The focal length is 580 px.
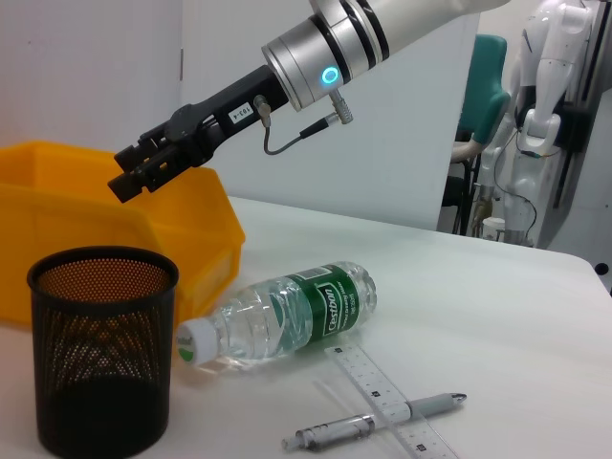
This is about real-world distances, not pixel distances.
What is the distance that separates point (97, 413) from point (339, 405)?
16.7 centimetres

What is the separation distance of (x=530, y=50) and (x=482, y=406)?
1.690m

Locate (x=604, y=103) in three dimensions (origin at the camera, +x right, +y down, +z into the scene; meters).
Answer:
(0.908, -0.381, 1.749)

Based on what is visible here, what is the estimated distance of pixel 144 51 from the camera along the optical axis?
73.5 cm

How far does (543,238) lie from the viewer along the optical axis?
196.3 cm

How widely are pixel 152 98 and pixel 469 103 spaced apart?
3.578ft

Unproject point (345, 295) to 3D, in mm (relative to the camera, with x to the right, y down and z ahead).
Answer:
(38, 53, 478)

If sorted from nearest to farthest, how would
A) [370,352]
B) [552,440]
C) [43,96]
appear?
1. [552,440]
2. [370,352]
3. [43,96]

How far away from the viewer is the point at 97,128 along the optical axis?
2.182 feet

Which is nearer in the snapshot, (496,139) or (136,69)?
(136,69)

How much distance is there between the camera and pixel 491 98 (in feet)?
5.037

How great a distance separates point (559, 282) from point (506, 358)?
0.746 feet

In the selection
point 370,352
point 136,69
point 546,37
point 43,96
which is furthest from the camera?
point 546,37

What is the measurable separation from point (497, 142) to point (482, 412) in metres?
1.926

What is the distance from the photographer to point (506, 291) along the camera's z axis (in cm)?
64.6

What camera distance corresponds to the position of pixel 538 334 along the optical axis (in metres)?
0.556

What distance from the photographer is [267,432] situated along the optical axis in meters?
0.381

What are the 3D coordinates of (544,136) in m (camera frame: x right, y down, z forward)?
(0.721, -0.281, 1.730)

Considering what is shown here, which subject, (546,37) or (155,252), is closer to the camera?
(155,252)

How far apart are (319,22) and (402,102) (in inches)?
14.13

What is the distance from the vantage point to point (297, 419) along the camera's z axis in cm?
39.7

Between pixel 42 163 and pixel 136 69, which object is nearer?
pixel 42 163

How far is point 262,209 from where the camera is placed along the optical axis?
826mm
